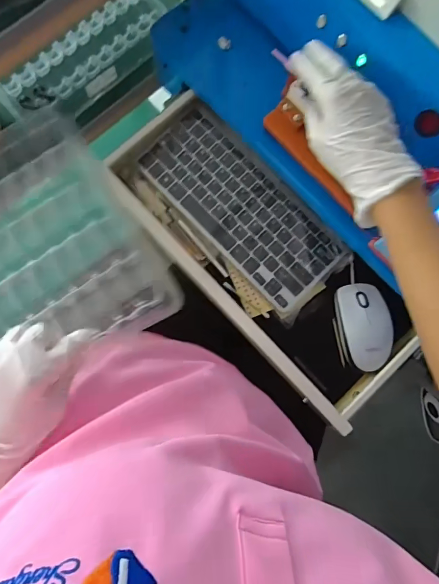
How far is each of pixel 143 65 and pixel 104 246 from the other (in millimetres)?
344

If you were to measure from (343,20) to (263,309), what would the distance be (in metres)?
0.32

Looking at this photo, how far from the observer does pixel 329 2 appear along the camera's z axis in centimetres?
39.6

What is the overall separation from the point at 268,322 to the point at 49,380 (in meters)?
0.27

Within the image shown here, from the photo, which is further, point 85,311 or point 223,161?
point 223,161

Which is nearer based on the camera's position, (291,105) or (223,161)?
(291,105)

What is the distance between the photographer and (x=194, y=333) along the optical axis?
50.4 cm

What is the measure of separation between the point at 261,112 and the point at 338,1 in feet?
0.42

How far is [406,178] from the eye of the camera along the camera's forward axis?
0.31 metres

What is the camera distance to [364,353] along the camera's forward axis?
1.484ft

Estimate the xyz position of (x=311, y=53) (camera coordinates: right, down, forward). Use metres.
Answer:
(0.089, -0.232, 0.368)

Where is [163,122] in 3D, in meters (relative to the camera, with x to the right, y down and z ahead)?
(-0.073, -0.221, 0.492)

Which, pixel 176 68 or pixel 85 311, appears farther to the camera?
pixel 176 68

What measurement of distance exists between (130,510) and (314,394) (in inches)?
11.93

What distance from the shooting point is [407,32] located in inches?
14.84

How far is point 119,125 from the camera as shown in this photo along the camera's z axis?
57.6 cm

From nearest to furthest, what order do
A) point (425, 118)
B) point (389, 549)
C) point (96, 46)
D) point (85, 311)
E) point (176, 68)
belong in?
point (389, 549), point (85, 311), point (425, 118), point (176, 68), point (96, 46)

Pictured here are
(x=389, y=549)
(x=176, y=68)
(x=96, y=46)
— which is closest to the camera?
(x=389, y=549)

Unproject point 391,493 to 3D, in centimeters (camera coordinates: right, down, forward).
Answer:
(32.8, 38.6, 72.4)

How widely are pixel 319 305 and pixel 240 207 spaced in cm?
16.1

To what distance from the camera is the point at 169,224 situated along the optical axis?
497 millimetres

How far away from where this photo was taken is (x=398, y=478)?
2.342 feet

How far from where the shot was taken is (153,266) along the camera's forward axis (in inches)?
14.57
